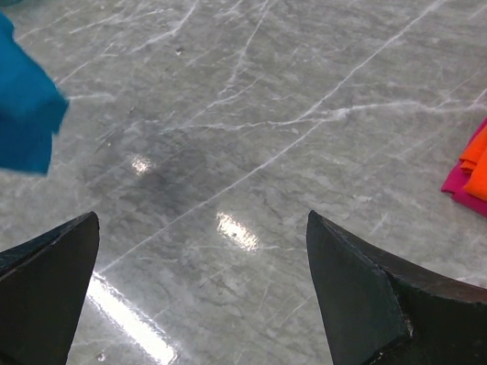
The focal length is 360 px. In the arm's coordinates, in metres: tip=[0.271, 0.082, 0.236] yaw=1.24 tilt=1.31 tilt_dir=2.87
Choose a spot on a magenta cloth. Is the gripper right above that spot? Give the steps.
Magenta cloth: at (458, 179)
Where the gripper would land: (260, 291)
Gap right in the picture: about 0.192 m
Gap up in the picture: about 0.096 m
Picture right, in the arm's axes = (cos(yaw), sin(yaw)) = (cos(1.24), sin(1.24)) = (0.325, 0.946)
Picture up, in the arm's axes = (-sin(yaw), cos(yaw)) = (-0.946, 0.325)
Move = gap right * picture right + gap up * picture up = 0.192 * (0.325, 0.946) + 0.096 * (-0.946, 0.325) = (-0.028, 0.213) m
Target = tip + move = (0.271, 0.082) + (-0.028, 0.213) = (0.243, 0.295) m
Length of the move = sqrt((-0.028)^2 + 0.213^2) = 0.215 m
Lined up (within 0.02 m)? 0.215 >= 0.02, so no
